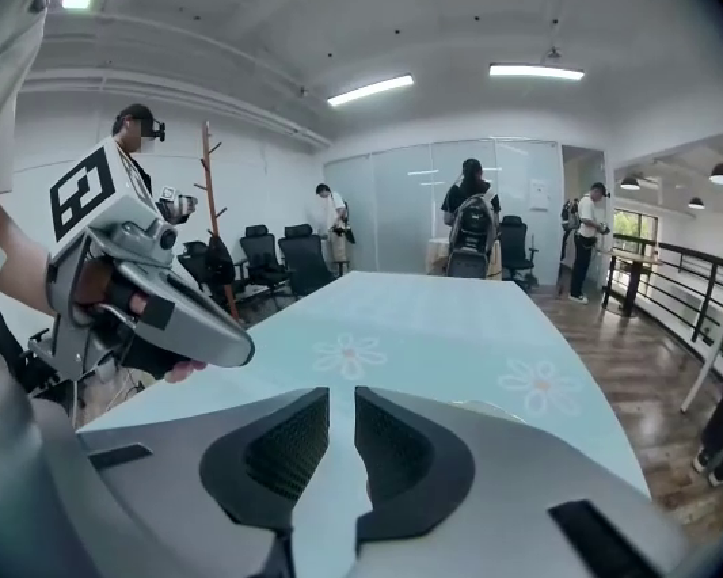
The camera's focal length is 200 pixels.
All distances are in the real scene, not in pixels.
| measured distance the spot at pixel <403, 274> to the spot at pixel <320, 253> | 1.5m |
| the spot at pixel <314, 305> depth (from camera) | 0.7m |
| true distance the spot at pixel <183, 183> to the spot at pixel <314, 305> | 2.6m |
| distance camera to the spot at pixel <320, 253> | 2.2m |
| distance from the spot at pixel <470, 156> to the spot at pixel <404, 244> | 1.9m |
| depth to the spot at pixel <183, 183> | 1.8m |
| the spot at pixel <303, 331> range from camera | 0.5m |
